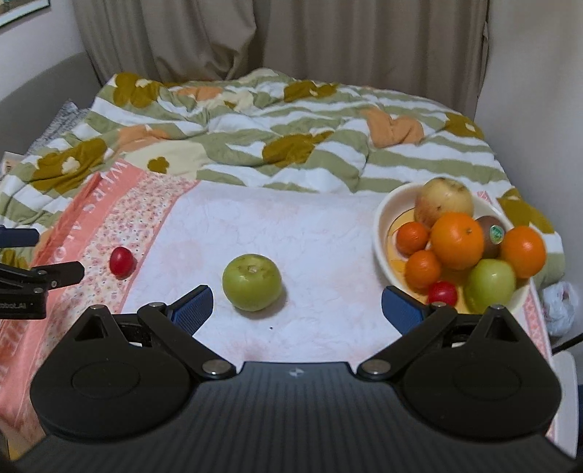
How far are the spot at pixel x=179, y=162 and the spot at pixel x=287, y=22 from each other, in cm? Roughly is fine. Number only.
87
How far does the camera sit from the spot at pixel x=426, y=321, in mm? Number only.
77
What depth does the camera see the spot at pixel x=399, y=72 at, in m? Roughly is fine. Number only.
1.12
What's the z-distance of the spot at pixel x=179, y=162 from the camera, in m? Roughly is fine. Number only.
0.69
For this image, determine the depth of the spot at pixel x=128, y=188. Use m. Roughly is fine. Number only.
0.38
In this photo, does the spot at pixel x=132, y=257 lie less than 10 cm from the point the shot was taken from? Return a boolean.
False
